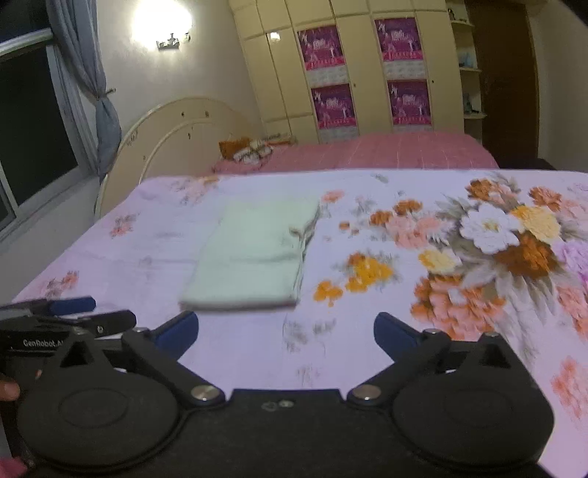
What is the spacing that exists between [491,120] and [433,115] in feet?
3.153

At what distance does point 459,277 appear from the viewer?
325mm

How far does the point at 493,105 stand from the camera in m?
2.115

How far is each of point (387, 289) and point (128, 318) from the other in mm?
364

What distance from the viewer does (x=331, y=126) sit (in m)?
2.545

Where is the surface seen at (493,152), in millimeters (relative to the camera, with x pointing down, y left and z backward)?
(-1157, -2398, -2417)

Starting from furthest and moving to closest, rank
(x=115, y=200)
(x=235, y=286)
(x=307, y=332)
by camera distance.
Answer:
(x=115, y=200) → (x=235, y=286) → (x=307, y=332)

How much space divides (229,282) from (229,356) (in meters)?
0.117

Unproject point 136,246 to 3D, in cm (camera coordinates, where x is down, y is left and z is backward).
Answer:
(-1.0, 38.4, -60.8)

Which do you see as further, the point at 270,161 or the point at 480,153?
the point at 270,161

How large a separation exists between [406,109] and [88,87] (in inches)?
100.52

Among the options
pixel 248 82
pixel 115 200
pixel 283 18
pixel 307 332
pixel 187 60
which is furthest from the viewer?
pixel 248 82

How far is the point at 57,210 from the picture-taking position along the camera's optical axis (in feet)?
3.198

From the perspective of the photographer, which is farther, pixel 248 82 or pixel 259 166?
pixel 248 82

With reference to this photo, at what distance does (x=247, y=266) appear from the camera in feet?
1.359

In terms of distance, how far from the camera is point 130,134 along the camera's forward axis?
49.46 inches

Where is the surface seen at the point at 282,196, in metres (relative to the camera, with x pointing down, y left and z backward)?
(-0.128, 0.018, -0.643)

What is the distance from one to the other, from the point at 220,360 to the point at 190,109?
6.194 feet

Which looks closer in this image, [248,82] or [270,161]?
[270,161]

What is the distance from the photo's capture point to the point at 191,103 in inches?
66.02

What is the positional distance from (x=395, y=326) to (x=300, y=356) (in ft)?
0.682

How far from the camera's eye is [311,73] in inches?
88.38

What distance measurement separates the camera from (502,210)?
16.04 inches
